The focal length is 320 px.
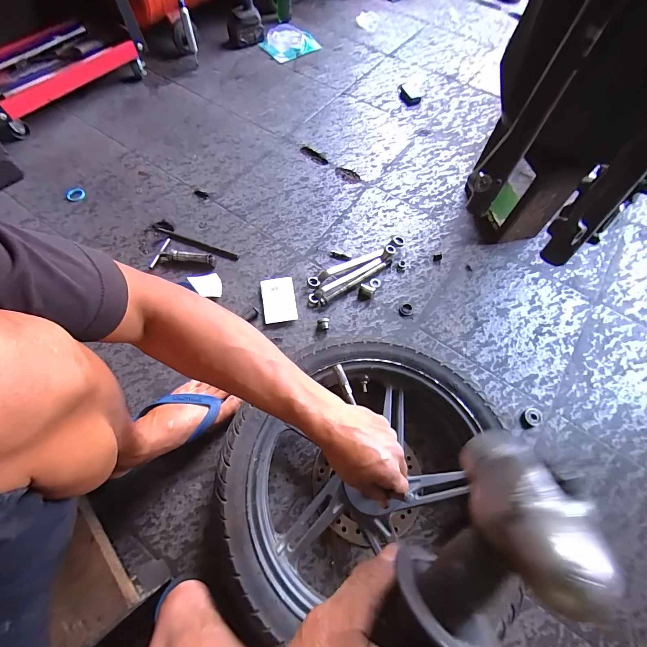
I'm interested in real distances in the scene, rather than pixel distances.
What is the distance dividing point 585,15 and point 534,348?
51.9 centimetres

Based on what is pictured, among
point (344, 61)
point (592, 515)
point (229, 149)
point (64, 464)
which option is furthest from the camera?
point (344, 61)

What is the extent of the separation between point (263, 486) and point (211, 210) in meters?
0.646

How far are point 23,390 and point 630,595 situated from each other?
794mm

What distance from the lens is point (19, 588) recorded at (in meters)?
0.304

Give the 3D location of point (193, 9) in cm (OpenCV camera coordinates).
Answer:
(-46.3, -112.3, 114.6)

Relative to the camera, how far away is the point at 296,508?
531 millimetres

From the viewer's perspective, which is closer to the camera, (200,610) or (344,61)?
(200,610)

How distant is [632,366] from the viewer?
650 millimetres

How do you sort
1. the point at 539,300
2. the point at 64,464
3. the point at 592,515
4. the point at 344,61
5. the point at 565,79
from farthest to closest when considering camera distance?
1. the point at 344,61
2. the point at 539,300
3. the point at 592,515
4. the point at 565,79
5. the point at 64,464

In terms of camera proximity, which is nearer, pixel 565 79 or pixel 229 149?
pixel 565 79

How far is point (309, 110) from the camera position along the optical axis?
3.197 ft

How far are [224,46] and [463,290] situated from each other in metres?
1.201

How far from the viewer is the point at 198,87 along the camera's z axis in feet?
3.380

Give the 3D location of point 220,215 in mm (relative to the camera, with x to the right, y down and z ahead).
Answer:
(-257, -270, 799)

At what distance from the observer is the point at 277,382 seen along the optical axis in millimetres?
344

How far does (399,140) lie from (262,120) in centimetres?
40.7

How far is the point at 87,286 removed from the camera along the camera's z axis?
0.831 ft

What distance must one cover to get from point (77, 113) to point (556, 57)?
1.204 m

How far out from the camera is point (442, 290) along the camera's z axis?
0.717m

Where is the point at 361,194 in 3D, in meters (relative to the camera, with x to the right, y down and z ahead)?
(0.099, -0.333, 0.828)

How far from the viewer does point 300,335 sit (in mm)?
663

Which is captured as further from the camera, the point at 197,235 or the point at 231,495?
the point at 197,235
